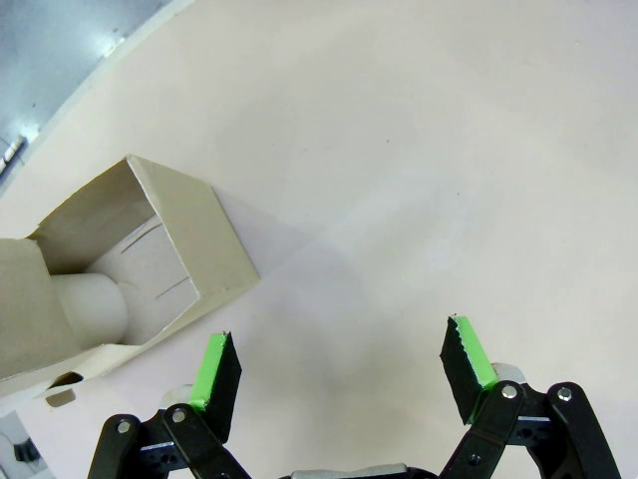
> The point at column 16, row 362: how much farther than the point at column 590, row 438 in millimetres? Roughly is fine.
Roughly 47 millimeters farther from the camera.
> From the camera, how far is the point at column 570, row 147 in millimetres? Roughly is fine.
Maybe 218 millimeters.
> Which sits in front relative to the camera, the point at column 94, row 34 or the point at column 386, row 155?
Should be the point at column 386, row 155.
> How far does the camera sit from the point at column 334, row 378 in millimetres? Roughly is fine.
233 millimeters.
